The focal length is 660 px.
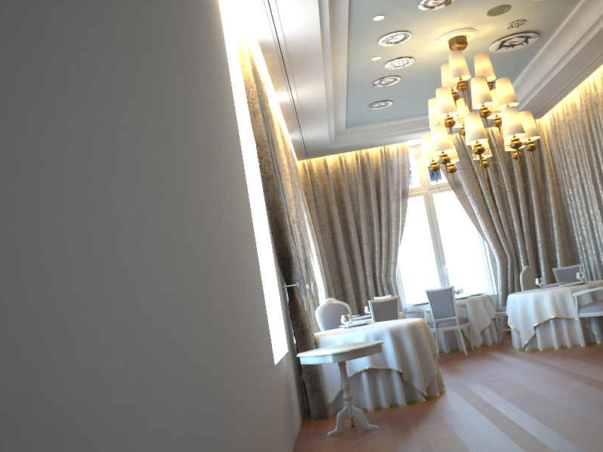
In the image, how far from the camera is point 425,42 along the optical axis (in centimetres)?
871

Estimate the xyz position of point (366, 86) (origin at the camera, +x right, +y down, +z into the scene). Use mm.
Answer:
(1001, -2150, 10189)

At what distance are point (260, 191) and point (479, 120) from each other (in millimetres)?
2797

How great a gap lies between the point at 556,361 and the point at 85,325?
7894 millimetres

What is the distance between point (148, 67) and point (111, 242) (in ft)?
3.61

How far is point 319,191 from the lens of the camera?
44.9 ft

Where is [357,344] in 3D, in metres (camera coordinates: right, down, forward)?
(0.53, 1.13, 6.37)

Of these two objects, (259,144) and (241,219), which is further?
(259,144)

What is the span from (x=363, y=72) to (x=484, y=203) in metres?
4.90

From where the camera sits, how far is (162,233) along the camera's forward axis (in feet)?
8.42

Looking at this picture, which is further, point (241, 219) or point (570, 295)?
point (570, 295)

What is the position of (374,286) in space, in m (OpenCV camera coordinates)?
(1.46, 1.20, 13.30)

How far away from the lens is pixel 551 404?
6.02m

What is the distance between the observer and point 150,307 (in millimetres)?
2242

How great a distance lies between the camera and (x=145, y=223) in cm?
235

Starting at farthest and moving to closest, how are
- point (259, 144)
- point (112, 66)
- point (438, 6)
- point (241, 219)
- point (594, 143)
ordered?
point (594, 143)
point (438, 6)
point (259, 144)
point (241, 219)
point (112, 66)

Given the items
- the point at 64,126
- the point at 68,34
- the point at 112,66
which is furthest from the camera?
the point at 112,66

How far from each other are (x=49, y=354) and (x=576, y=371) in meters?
7.20

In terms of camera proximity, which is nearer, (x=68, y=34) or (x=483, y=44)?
(x=68, y=34)

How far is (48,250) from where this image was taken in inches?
59.2

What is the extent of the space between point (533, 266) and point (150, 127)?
1163 centimetres

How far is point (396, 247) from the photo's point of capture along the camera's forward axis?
43.1 feet

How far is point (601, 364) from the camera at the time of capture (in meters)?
7.74
